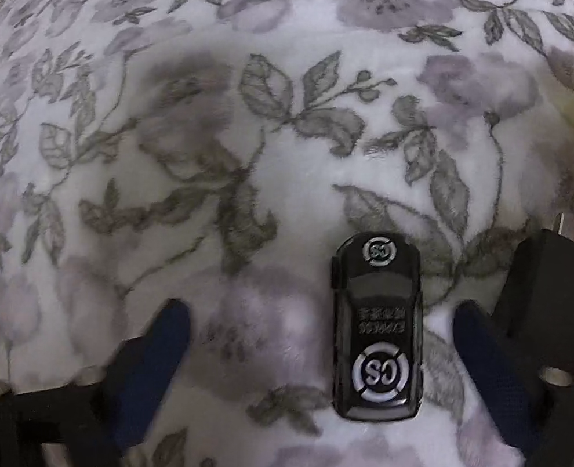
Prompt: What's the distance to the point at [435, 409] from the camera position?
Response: 11.9 cm

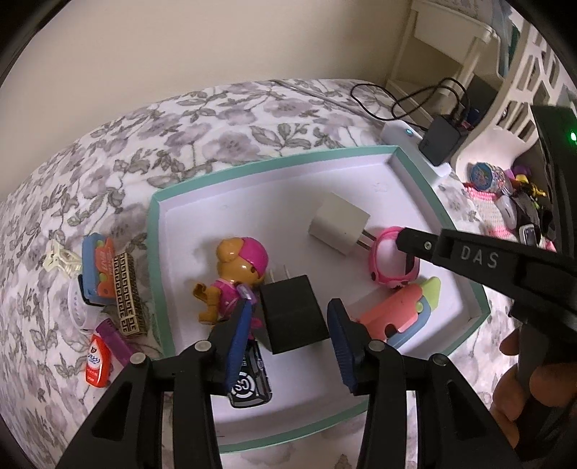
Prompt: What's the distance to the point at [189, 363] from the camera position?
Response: 6.6 cm

